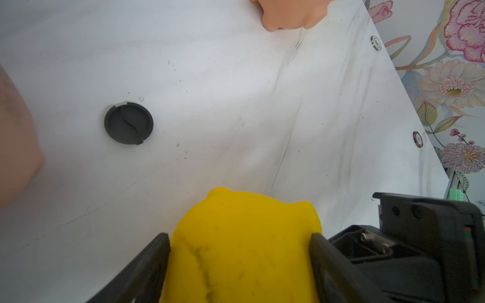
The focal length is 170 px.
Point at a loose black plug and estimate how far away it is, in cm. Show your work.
Position in the image: (128, 123)
Edges: (128, 102), (128, 144)
Apparent span = 144 − 102 = 42 px
Physical span ≈ 3.5 cm
Depth = focal length × physical span ÷ apparent span = 170 × 3.5 ÷ 42 = 14.2 cm
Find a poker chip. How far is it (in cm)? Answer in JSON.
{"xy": [376, 43], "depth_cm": 43.8}
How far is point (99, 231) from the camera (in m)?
0.128
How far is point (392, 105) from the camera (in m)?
0.402
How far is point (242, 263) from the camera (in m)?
0.079
